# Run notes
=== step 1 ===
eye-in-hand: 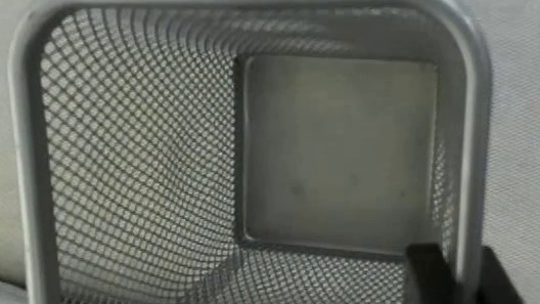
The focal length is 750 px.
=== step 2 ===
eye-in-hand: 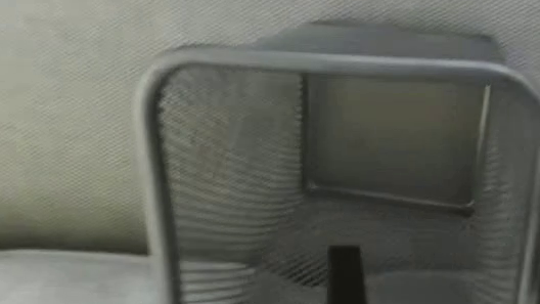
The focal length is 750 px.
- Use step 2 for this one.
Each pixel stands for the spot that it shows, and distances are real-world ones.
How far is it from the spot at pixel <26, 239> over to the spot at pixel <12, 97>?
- ~2.4 in
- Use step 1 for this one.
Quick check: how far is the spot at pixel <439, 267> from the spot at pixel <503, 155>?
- ~7.8 in
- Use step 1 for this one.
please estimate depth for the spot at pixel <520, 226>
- ~13.3 in
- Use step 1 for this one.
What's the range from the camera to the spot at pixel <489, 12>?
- ~13.3 in
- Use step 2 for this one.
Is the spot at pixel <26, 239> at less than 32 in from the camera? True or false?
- true
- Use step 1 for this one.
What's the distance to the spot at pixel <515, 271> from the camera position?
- ~13.4 in
